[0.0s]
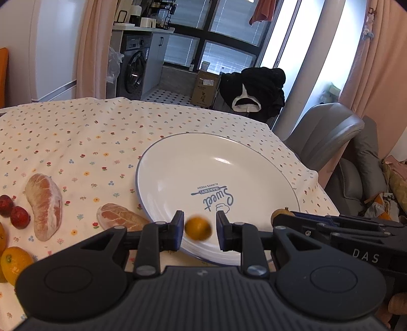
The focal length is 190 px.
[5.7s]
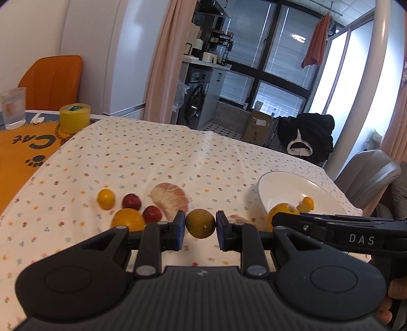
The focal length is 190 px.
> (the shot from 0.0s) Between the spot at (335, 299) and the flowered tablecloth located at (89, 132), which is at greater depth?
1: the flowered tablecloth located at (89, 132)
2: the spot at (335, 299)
1
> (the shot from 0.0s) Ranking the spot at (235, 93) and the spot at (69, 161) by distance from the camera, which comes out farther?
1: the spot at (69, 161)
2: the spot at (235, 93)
2
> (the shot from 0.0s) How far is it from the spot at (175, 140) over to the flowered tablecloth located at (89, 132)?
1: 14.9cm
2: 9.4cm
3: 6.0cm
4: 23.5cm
1
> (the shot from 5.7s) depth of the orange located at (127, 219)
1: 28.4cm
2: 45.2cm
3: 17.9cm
3
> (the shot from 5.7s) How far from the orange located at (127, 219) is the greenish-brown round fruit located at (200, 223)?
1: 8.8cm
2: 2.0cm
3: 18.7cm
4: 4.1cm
1
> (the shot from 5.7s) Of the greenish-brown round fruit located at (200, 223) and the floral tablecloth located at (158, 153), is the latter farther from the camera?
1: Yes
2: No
1
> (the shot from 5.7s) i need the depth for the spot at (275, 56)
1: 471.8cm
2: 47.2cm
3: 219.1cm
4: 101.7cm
3
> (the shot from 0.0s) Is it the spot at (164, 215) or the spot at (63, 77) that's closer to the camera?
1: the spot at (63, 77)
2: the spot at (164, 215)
2
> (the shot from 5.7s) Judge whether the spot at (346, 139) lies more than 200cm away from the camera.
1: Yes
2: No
2
